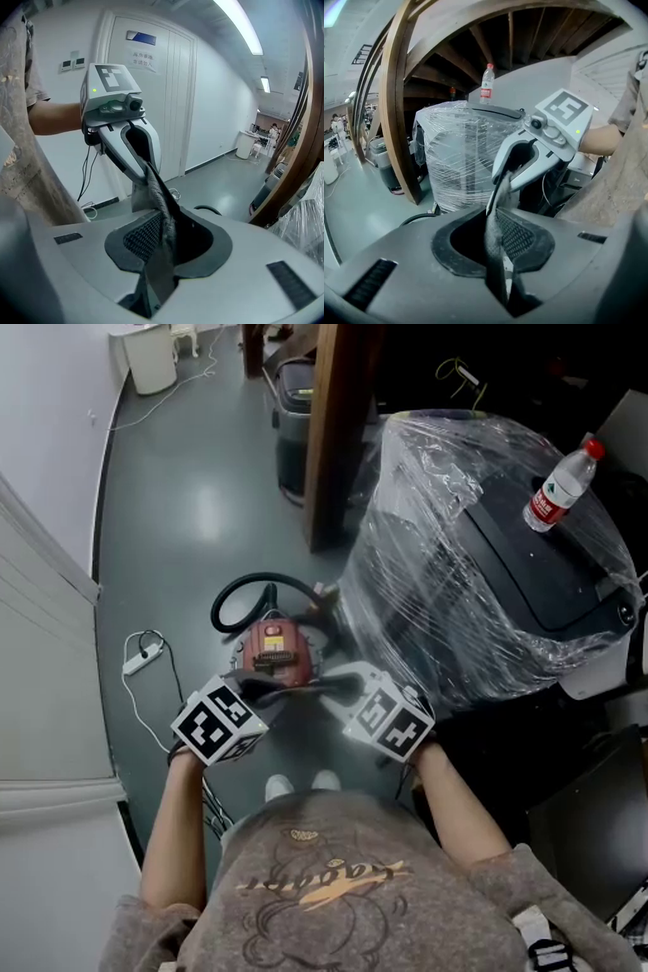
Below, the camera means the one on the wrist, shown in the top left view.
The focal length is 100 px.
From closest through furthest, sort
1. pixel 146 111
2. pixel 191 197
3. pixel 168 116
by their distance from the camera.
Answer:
pixel 146 111 → pixel 168 116 → pixel 191 197

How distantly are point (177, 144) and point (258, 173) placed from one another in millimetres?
2256

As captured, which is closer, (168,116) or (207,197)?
(168,116)

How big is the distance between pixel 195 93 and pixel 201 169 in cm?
136.5

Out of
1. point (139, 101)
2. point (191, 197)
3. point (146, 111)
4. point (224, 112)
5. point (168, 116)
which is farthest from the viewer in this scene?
point (224, 112)

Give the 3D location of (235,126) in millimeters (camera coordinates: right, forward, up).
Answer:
(1923, 2035, 942)

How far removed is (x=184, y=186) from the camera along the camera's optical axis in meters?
1.448

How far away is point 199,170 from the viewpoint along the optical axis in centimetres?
179.7

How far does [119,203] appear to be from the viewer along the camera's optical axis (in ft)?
3.787

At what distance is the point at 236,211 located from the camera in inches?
39.66

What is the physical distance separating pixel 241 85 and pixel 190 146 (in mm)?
2157

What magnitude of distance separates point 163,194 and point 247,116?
12.560 feet

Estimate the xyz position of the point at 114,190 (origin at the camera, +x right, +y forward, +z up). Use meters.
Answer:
(-0.581, 1.082, -0.339)

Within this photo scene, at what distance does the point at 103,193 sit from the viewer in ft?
3.354

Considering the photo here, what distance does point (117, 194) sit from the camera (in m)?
1.124

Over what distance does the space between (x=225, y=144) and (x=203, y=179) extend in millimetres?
1274

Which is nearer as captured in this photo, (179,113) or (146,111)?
(146,111)

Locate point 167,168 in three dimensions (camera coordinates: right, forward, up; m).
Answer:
(0.080, 1.411, -0.099)

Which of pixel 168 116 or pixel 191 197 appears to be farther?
pixel 191 197

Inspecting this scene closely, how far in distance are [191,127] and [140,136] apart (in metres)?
1.235

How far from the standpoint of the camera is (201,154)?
1713 mm

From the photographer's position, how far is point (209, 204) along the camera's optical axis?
115.7 centimetres

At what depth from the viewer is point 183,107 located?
1.060m
